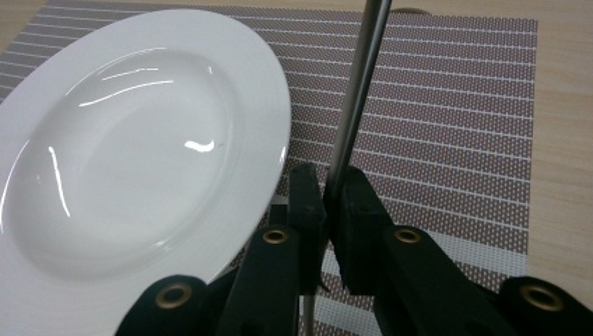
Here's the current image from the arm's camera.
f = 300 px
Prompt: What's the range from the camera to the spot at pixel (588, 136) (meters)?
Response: Approximately 0.156 meters

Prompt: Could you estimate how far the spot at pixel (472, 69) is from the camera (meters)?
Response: Approximately 0.186 meters

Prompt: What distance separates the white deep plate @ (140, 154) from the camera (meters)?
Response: Approximately 0.201 meters

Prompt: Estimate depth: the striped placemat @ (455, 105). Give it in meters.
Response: Approximately 0.178 meters

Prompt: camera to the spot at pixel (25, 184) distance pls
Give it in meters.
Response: Approximately 0.192 meters

